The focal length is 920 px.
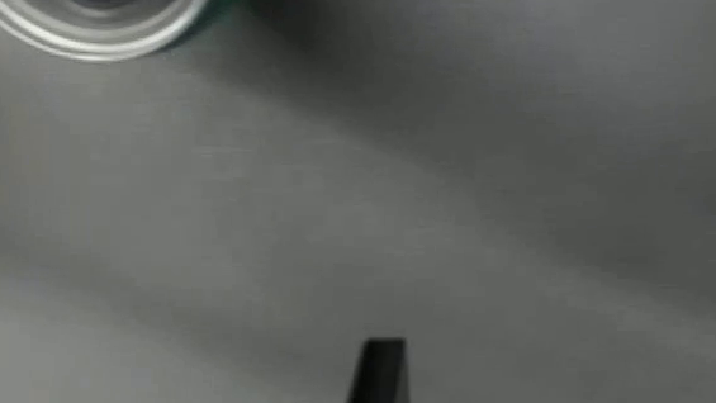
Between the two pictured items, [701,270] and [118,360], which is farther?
[118,360]

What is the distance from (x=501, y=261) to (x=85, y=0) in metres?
0.168

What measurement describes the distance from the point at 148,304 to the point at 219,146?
0.067 metres

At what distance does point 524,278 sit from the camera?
30.8 cm

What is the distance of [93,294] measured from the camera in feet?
1.101

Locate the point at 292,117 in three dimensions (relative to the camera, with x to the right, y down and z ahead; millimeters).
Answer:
(-20, -26, 298)

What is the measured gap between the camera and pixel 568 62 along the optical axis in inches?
10.91

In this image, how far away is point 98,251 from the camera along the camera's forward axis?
0.329 metres

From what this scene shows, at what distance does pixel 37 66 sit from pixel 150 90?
34mm

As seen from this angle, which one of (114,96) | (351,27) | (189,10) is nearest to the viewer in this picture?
(189,10)

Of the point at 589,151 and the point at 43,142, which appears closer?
the point at 589,151

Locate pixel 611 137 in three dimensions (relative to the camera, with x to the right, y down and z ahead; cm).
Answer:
(8.0, -2.0, 28.4)

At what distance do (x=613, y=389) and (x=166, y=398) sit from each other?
0.164 m

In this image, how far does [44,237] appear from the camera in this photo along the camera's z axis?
32.9cm

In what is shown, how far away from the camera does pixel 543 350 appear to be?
1.043 ft

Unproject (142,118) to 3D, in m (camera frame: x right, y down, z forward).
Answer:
(-0.067, -0.026, 0.306)

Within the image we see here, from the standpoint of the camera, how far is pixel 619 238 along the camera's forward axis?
297 millimetres

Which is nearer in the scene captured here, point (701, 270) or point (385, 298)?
point (701, 270)

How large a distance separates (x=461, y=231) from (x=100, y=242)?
0.402 ft

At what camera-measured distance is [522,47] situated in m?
0.278

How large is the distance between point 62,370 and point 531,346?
171mm

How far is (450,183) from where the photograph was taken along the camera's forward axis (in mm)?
298

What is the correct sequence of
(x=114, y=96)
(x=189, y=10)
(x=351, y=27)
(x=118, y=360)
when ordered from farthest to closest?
(x=118, y=360)
(x=114, y=96)
(x=351, y=27)
(x=189, y=10)
